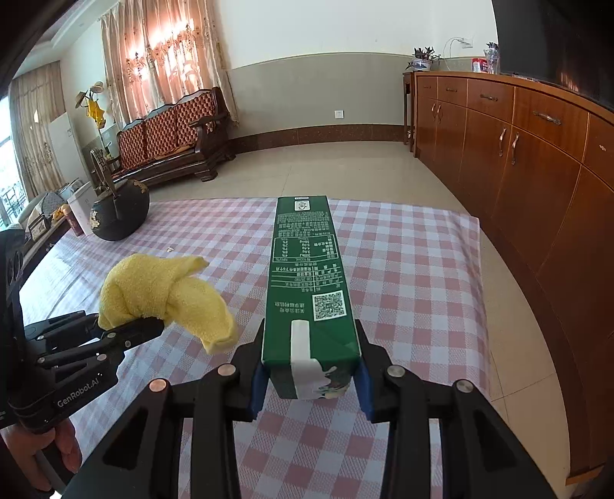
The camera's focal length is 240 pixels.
### Quick one: is the long wooden sideboard @ [478, 123] closer to the lens than the green-and-white carton @ [310, 345], or farther?
farther

### Camera stays still; the long wooden sideboard @ [478, 123] moves. Right or left to be horizontally centred?
left

### Seen from the wrist camera, is moving the long wooden sideboard @ [478, 123] toward the green-and-white carton @ [310, 345] a move to the right or to the left?
left

### To head to the long wooden sideboard @ [478, 123], should the green-and-white carton @ [310, 345] move down or up in the image?
up

